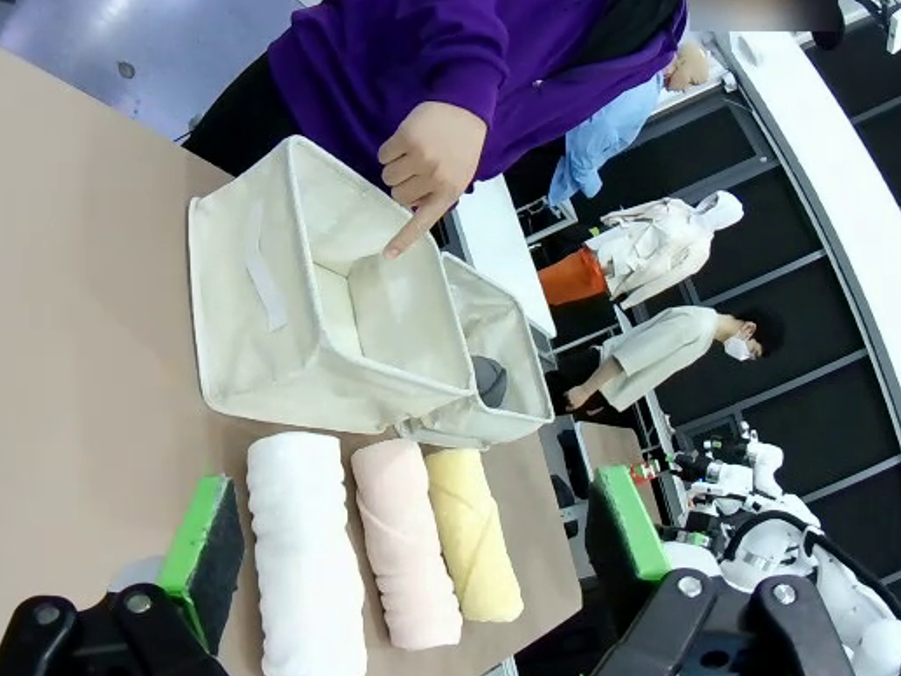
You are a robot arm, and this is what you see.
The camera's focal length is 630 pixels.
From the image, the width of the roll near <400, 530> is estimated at 72 mm.
